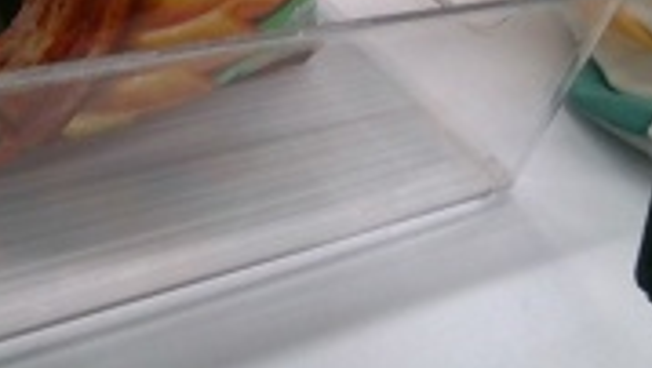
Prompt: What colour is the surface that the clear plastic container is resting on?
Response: The surface is white.

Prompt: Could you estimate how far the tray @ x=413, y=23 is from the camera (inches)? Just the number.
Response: 7.5

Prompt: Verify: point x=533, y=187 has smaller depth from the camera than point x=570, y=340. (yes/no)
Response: no

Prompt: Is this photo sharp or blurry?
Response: The photo is blurry, with soft edges and little fine detail.

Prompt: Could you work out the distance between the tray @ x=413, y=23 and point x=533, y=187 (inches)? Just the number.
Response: 4.3

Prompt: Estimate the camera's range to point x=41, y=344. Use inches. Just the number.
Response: 7.3

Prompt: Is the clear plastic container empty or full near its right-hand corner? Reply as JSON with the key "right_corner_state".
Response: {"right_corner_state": "empty"}

